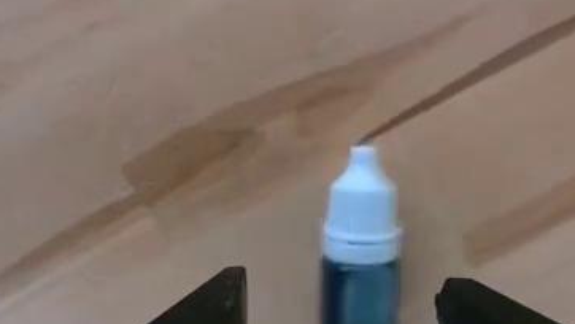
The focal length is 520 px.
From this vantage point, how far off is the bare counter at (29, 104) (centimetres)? approx. 12.0 centimetres
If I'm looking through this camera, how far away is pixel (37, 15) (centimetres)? approx. 11.6 centimetres
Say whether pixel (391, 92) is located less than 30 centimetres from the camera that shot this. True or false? true
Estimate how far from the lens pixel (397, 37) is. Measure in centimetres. approx. 12.0 centimetres
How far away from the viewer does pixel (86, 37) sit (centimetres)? approx. 11.8 centimetres
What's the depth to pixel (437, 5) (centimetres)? approx. 11.9 centimetres
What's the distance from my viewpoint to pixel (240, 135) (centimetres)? approx. 12.3 centimetres
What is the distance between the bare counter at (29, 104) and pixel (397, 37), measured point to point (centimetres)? approx. 8.6 centimetres
